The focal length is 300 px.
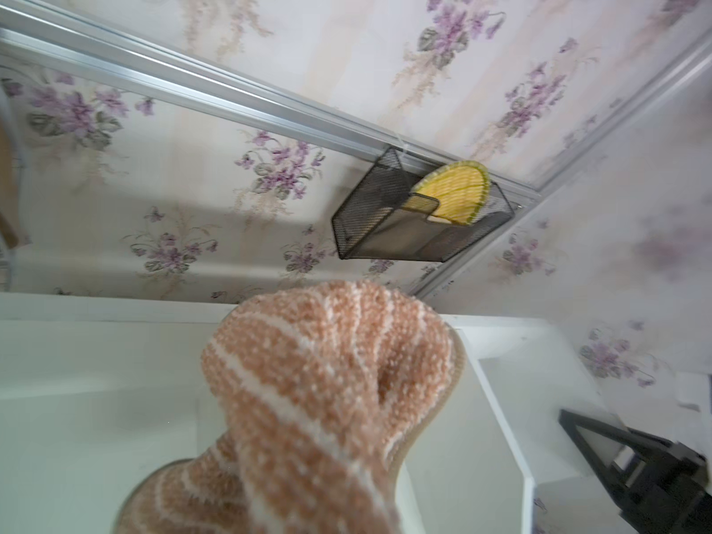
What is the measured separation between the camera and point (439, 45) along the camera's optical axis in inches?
13.92

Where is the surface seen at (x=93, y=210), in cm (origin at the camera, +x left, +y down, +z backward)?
(30.8, -6.2, -31.9)

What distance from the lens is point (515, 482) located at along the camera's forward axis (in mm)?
210

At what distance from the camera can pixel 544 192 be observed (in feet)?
2.230

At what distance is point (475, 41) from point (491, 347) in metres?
0.339

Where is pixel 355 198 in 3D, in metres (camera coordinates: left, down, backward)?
(0.004, -0.088, -0.412)

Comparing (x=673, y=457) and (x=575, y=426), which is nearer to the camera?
(x=673, y=457)

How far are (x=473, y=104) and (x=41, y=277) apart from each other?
2.050 feet

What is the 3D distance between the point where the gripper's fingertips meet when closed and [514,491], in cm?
18.3

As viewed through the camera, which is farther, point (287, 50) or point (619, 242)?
point (619, 242)

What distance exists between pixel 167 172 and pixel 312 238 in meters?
0.254

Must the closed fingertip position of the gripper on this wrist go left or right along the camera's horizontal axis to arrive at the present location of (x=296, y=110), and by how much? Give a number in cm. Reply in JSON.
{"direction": "left", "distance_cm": 5.1}

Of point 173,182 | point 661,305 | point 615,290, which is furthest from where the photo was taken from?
point 615,290

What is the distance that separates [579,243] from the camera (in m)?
0.662

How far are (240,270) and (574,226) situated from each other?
0.675m

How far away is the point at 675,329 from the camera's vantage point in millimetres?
577

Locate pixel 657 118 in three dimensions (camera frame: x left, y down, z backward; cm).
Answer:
(-51.9, -24.3, -57.5)

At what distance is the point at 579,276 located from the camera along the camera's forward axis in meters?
0.665

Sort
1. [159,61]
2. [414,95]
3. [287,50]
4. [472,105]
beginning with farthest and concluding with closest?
[472,105]
[414,95]
[287,50]
[159,61]

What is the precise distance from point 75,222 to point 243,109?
24.8 centimetres

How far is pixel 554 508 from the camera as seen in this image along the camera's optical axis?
0.688 meters

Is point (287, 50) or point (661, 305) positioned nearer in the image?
point (287, 50)

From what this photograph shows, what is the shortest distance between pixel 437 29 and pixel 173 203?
1.195 ft

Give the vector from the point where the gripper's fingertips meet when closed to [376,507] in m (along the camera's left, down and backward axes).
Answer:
(-0.013, -0.010, 0.042)

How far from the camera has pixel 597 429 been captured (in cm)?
33.7

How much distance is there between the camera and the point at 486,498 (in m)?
0.223

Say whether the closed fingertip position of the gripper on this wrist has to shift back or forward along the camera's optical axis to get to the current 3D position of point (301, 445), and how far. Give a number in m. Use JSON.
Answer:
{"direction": "back", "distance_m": 0.039}
